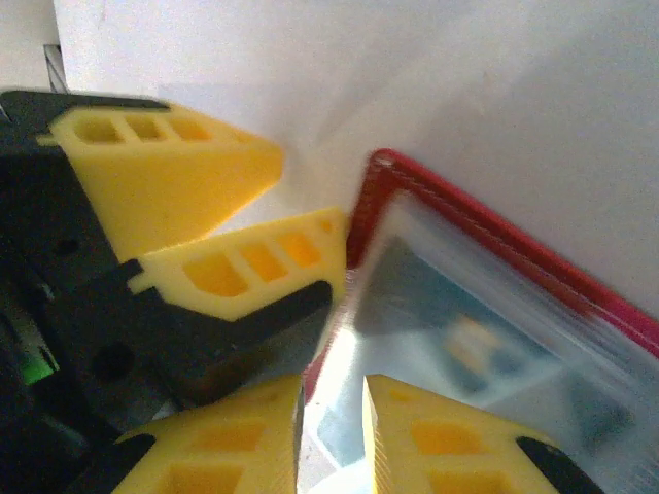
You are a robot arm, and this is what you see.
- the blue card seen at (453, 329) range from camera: 9.5 centimeters
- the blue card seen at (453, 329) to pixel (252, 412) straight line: 5.0 centimeters
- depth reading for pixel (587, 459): 7.7 centimeters
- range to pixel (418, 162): 9.4 centimeters
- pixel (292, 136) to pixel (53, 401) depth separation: 6.5 centimeters
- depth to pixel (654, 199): 6.2 centimeters
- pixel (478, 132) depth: 8.1 centimeters
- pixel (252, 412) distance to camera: 7.2 centimeters
